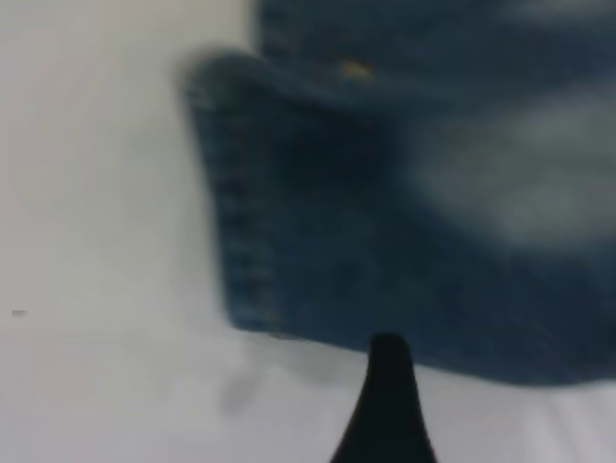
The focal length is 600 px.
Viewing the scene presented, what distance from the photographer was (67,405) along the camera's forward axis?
366mm

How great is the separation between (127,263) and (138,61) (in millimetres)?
124

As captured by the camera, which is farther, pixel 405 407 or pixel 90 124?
pixel 90 124

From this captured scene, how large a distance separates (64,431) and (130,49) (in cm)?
23.5

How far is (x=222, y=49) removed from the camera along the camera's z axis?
363 mm

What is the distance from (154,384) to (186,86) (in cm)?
17.8

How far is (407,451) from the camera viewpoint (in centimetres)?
8.3

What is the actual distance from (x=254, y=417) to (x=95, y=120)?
0.670ft

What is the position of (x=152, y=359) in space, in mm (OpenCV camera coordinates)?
(-92, 75, 357)

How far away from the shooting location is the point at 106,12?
1.264 ft

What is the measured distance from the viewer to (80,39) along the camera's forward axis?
38.7cm

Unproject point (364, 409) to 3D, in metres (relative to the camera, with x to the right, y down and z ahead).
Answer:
(0.009, 0.028, 0.095)

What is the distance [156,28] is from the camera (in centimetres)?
37.5

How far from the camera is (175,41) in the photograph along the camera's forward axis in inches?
14.61

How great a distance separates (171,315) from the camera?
0.36m
